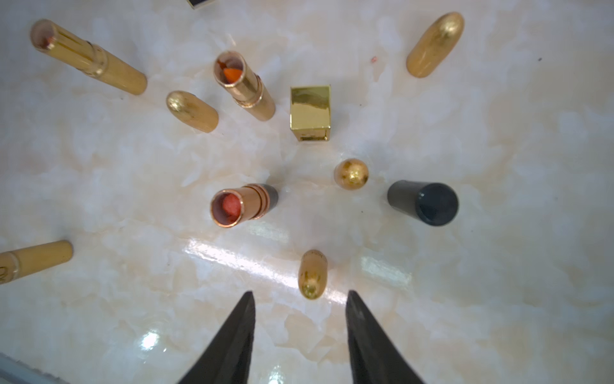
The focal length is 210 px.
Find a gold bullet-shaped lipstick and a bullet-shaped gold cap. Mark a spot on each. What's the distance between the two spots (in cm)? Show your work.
Gold bullet-shaped lipstick: pixel (440, 37), depth: about 11.6 cm
Bullet-shaped gold cap: pixel (190, 109), depth: about 13.5 cm
Difference in the image plane: about 14.7 cm
Depth difference = 13.5 - 11.6 = 1.9 cm
Distance = sqrt(difference in the image plane^2 + depth difference^2) = sqrt(14.7^2 + 1.9^2) = 14.8 cm
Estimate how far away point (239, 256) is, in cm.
16.3
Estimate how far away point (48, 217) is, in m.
0.182
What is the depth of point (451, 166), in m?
0.145
